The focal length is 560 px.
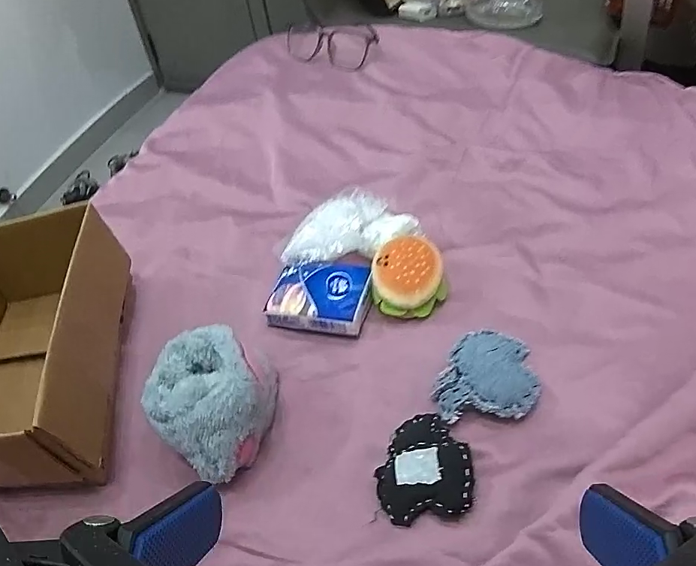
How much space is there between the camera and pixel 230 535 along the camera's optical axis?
31.7 cm

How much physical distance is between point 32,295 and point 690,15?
1.079 meters

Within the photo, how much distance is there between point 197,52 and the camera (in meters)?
1.593

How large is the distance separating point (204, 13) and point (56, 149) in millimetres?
575

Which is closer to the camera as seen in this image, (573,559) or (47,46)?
(573,559)

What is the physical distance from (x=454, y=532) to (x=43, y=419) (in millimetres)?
254

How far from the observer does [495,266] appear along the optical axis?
16.18 inches

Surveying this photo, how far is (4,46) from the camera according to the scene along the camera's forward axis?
1.204 meters

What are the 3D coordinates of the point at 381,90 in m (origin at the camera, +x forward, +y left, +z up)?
(0.603, -0.034, 0.216)

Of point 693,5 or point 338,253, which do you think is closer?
point 338,253

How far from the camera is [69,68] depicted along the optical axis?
4.679 feet

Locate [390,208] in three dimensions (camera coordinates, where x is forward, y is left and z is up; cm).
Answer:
(45.7, -3.4, 6.1)

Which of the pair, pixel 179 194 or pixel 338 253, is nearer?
pixel 338 253

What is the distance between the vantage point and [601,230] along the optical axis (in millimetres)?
420

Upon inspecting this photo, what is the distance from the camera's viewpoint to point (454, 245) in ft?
1.437

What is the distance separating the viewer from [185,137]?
0.617 meters

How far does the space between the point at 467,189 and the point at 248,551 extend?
342mm

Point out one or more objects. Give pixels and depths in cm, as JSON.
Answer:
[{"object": "blue tissue pack", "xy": [322, 295], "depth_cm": 40.1}, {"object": "white plastic bag", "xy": [340, 219], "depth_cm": 43.6}, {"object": "fluffy grey-blue slipper", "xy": [208, 399], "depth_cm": 32.3}, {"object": "empty cardboard box", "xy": [22, 337], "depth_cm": 45.3}, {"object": "burger plush", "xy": [408, 276], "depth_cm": 38.4}]
